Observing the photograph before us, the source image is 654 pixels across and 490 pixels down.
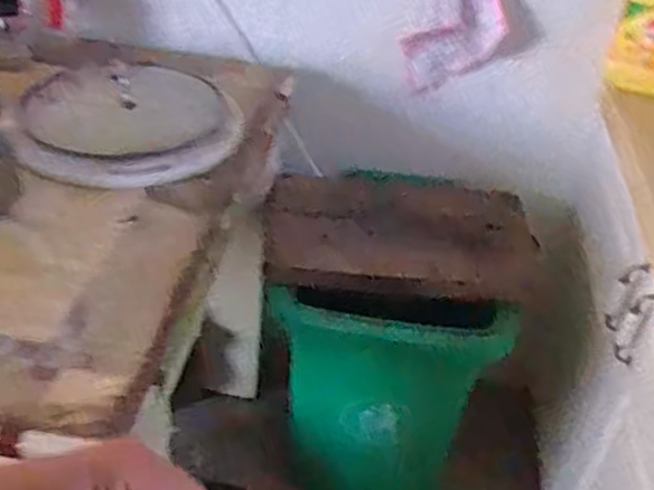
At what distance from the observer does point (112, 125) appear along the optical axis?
1.125 m

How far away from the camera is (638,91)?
4.352 feet

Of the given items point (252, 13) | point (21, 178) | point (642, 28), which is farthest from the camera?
point (252, 13)

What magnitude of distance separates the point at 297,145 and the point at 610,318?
0.589 metres

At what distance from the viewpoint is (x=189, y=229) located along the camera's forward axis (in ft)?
3.245

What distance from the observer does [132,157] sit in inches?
43.11

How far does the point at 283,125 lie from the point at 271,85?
72mm

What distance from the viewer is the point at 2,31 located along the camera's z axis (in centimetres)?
129.1

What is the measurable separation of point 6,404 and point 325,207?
765mm

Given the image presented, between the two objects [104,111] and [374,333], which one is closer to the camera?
[104,111]

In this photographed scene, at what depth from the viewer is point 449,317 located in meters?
1.250

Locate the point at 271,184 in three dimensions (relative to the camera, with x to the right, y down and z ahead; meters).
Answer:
(-0.100, -0.109, 1.419)

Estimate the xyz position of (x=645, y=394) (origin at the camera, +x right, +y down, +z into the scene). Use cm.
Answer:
(45.6, 21.4, 112.6)

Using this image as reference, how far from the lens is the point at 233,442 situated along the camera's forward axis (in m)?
1.766

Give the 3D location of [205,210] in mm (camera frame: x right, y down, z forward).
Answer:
(-167, -47, 1083)

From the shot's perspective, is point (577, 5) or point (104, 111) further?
point (577, 5)

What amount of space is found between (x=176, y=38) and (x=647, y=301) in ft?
3.475

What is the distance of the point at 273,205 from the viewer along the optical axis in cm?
142.4

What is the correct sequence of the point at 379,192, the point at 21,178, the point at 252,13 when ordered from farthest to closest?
the point at 252,13, the point at 379,192, the point at 21,178

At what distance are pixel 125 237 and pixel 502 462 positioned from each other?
935 mm

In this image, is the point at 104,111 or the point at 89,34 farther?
the point at 89,34

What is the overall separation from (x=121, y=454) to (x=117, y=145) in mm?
794

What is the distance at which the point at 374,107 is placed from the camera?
1.510 m
